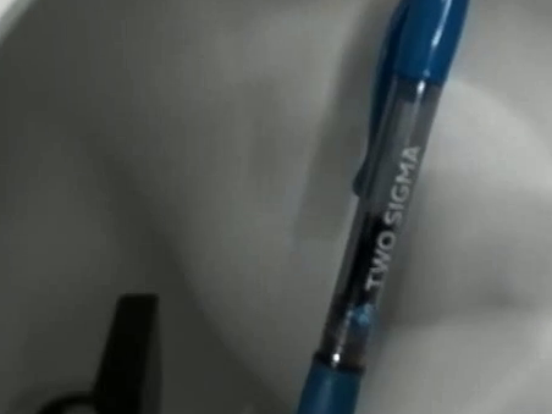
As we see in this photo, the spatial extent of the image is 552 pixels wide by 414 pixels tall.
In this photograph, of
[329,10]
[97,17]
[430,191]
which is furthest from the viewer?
[430,191]

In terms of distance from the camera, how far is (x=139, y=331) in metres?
0.138

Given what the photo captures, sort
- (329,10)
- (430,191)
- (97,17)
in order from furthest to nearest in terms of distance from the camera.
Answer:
(430,191) > (329,10) > (97,17)

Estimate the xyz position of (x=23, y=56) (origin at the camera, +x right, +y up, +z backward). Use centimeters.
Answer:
(-3.9, 2.3, -13.5)

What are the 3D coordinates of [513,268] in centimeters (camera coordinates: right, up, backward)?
(5.4, -1.4, -20.8)

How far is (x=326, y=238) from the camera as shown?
206 mm

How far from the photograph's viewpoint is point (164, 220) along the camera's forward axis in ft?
0.638

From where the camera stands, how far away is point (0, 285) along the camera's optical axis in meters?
0.160

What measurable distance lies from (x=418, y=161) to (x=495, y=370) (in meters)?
0.059

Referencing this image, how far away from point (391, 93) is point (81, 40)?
67 millimetres

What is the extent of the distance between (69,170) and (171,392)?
59 millimetres

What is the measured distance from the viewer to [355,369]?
0.627 ft

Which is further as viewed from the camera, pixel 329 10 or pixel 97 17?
pixel 329 10

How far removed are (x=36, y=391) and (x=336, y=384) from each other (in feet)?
0.206

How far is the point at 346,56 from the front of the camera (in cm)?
19.2

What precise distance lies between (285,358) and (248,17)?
0.265 ft

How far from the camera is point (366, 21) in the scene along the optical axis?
18.7 centimetres

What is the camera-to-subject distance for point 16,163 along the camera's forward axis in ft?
0.498

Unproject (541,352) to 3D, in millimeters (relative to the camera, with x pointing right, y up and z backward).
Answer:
(61, -34, -209)

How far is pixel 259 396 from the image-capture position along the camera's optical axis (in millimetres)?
209

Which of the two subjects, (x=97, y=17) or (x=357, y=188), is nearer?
(x=97, y=17)
